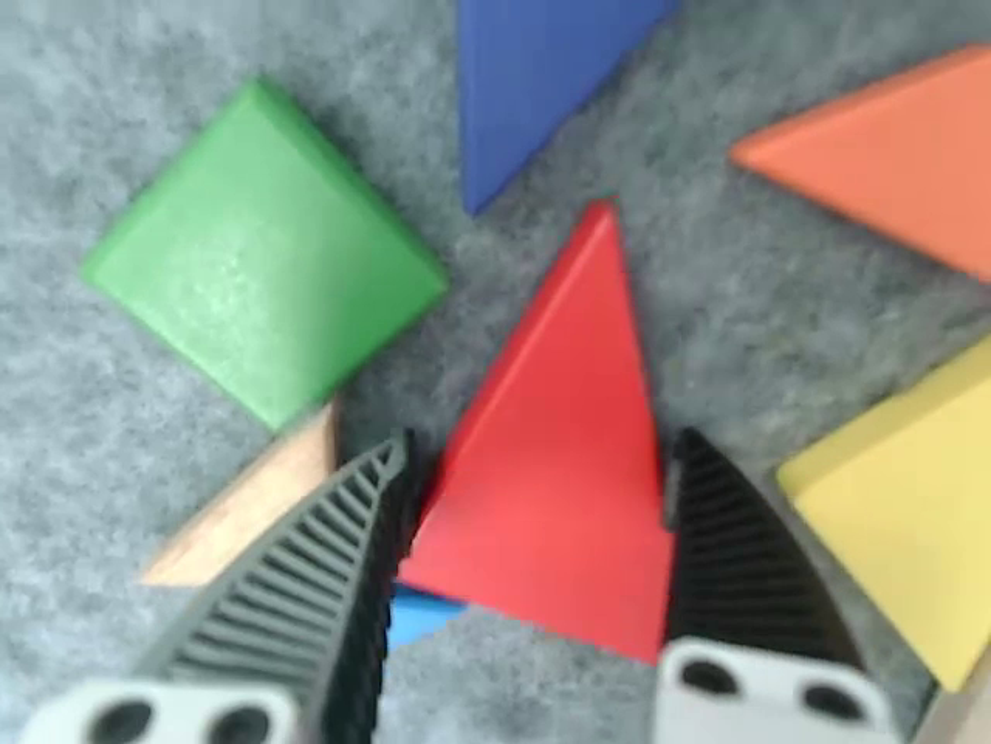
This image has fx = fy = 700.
The real-world width of the green square is close to 1.4 inches.
The estimated depth of the yellow triangle at (x=914, y=495) from the camera is 4.6 inches.
The actual distance between the red triangle at (x=552, y=464) and the yellow triangle at (x=914, y=495) is close to 2.4 inches.
